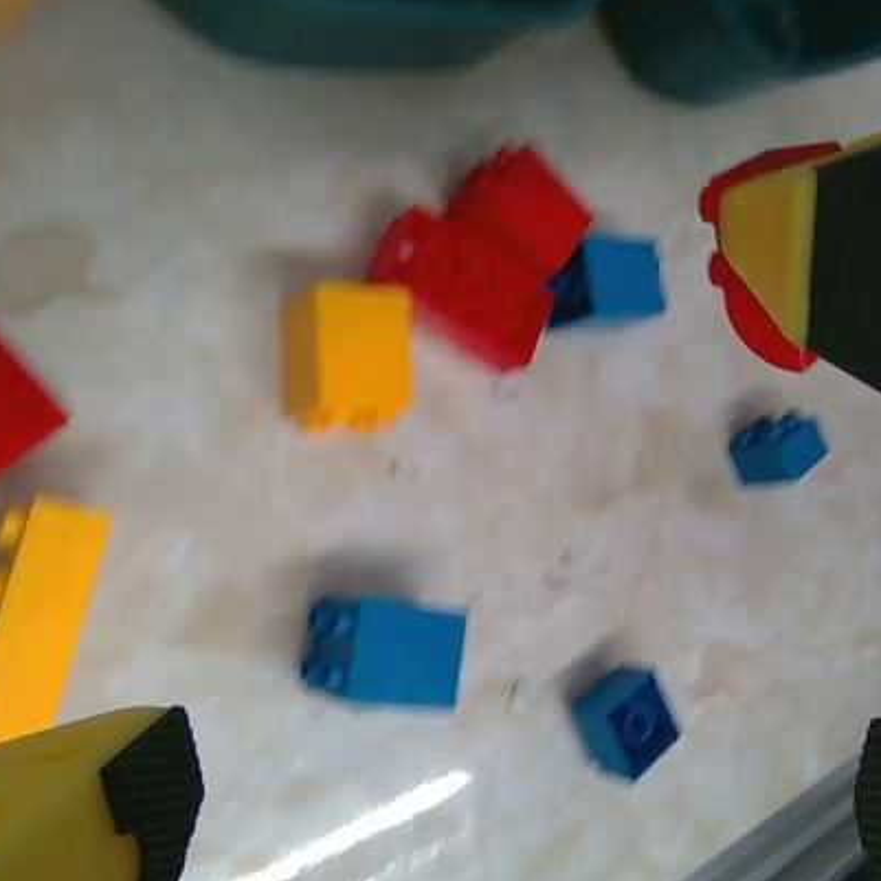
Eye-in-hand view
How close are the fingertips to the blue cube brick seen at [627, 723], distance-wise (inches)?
9.6
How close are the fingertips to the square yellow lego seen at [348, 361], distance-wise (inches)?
7.4
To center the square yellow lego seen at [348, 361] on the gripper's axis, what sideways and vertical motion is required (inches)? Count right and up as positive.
-2.2, -0.9
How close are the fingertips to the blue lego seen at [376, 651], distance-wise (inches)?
6.9
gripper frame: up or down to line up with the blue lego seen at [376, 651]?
down
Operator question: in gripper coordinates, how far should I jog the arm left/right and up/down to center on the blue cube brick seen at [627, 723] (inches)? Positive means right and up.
1.5, -6.5
